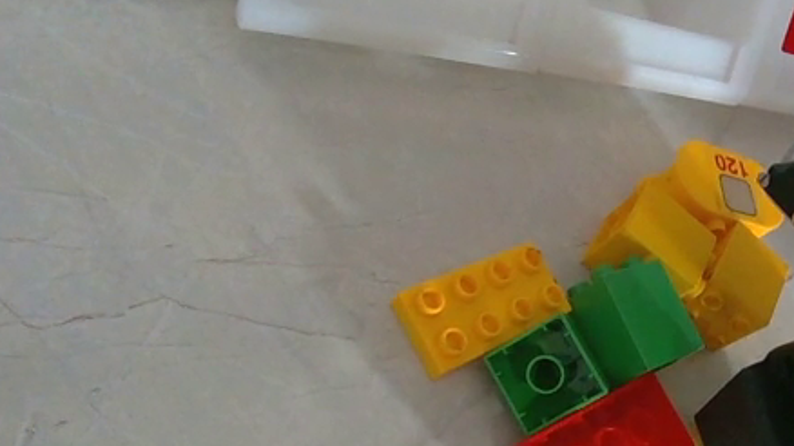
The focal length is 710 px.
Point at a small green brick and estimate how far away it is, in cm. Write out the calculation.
Location: (546, 376)
Edge pixels: (506, 396), (585, 353)
Size in pixels = √((585 - 506)² + (396 - 353)²) = 90 px
Real size ≈ 3.1 cm
Distance = focal length · real size / size in pixels = 710 · 3.1 / 90 = 24.5 cm
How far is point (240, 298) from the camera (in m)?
0.225
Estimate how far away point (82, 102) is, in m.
0.226
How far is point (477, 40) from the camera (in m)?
0.277
